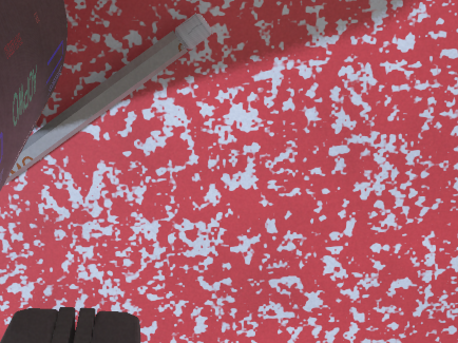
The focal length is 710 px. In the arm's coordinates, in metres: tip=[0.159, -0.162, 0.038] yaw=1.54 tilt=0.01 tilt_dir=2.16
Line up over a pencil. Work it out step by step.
Pencil: pixel (112, 91)
Going straight down, the gripper lands at: (114, 120)
Offset right in the image ≈ 0.000 m
Offset up in the image ≈ 0.010 m
Image right, in the arm's axes = (cos(yaw), sin(yaw)) = (cos(1.54), sin(1.54)) = (0.031, 1.000)
Image up, in the arm's axes = (-sin(yaw), cos(yaw)) = (-1.000, 0.031)
Move = offset right × image right + offset up × image up = 0.000 × (0.031, 1.000) + 0.010 × (-1.000, 0.031) = (-0.010, 0.000) m
Goal = tip + move = (0.159, -0.162) + (-0.010, 0.000) = (0.149, -0.162) m
Length of the move = √((-0.010)² + 0.000²) = 0.010 m
Lined up already (within 0.02 m)? 0.010 < 0.02, so yes
